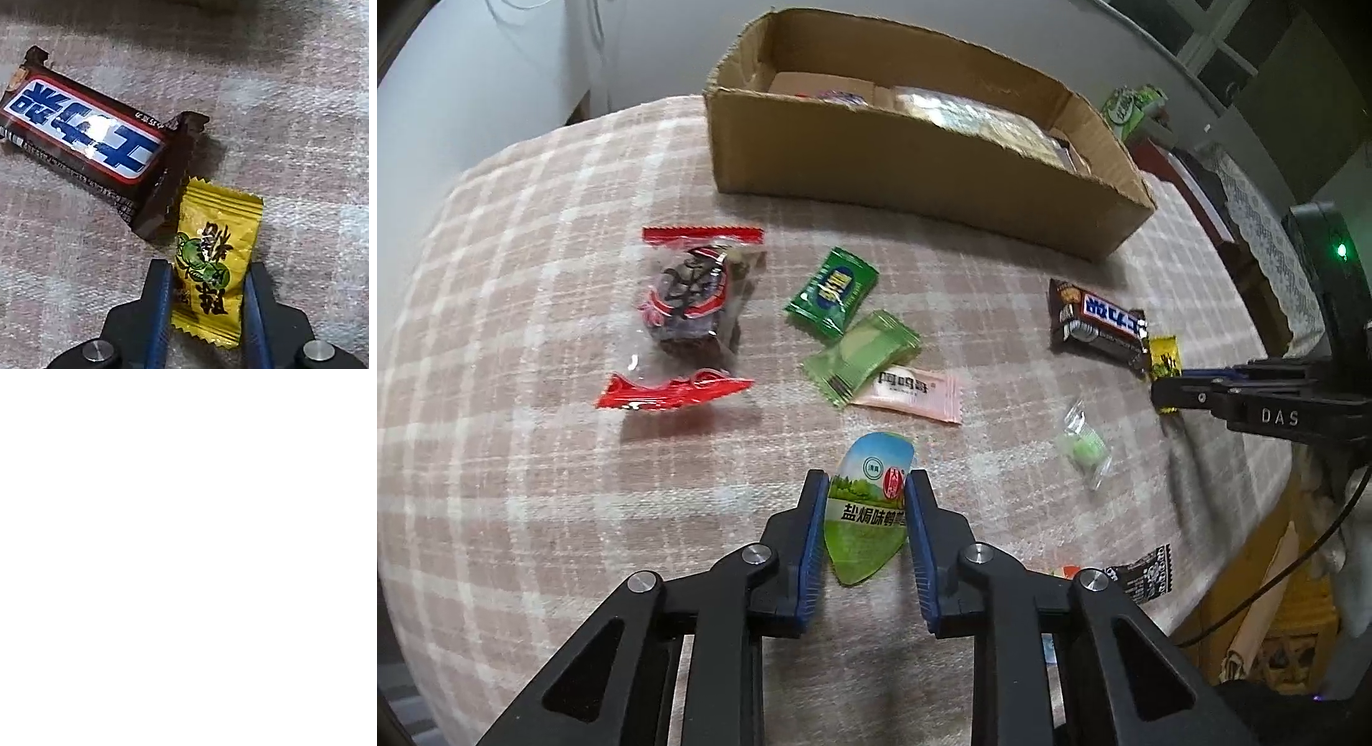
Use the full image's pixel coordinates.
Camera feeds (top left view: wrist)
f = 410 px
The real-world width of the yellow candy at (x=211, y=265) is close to 2.2 centimetres.
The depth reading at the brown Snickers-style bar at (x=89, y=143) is 11.7 centimetres.
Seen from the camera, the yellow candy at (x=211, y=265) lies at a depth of 11.0 centimetres.
